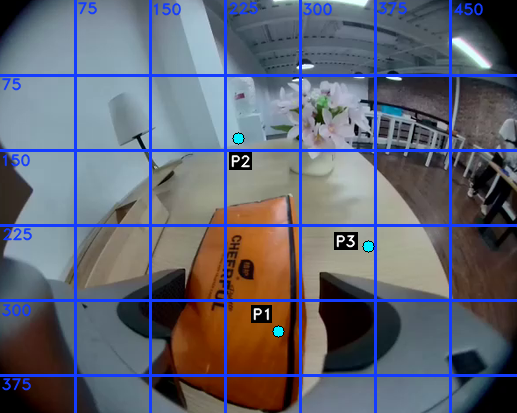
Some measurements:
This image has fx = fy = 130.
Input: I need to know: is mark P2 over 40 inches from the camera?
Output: Yes.
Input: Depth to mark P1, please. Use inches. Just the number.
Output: 2.1
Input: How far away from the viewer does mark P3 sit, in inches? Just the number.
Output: 5.7
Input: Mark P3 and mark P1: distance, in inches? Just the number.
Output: 6.5
